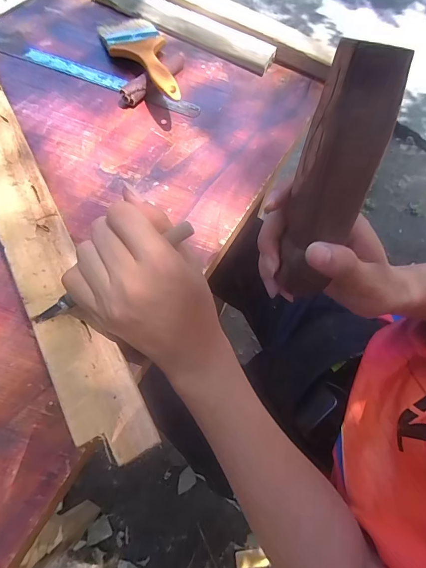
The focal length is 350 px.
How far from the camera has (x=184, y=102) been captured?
0.414 meters

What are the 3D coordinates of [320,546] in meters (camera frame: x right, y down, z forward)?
(0.081, 0.194, 0.254)

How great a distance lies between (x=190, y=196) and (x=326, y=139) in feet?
0.634

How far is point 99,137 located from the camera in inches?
15.14

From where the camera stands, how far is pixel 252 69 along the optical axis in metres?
0.456

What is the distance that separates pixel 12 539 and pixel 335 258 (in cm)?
27.7

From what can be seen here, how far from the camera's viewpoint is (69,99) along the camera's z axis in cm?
40.3

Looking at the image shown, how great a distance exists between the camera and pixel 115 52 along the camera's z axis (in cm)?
42.0

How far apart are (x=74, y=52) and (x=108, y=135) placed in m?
0.142

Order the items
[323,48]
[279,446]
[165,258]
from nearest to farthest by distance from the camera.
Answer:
[165,258] → [279,446] → [323,48]

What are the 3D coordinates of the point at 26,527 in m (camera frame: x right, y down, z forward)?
(-0.120, 0.159, 0.239)

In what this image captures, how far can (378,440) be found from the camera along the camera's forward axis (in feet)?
1.130

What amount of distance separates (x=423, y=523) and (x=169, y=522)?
92.9 cm

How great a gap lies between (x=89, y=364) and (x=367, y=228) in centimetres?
22.2

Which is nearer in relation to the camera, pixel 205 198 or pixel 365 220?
pixel 365 220

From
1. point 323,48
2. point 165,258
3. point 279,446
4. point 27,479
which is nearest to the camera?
point 165,258

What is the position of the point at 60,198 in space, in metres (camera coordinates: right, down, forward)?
(-0.144, -0.083, 0.348)

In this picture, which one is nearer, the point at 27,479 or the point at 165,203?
the point at 27,479

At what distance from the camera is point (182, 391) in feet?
0.894

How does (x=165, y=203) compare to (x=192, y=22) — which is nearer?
(x=165, y=203)

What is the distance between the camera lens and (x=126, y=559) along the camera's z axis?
951 millimetres

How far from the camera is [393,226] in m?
1.555
